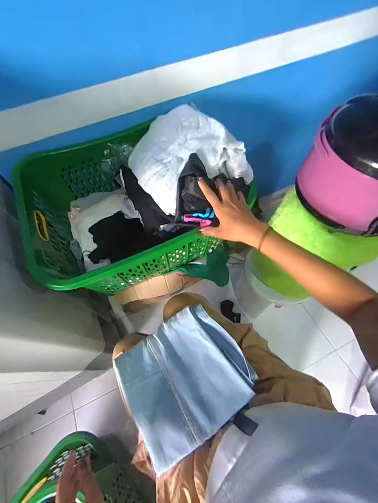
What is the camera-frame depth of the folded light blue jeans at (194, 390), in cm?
46.3
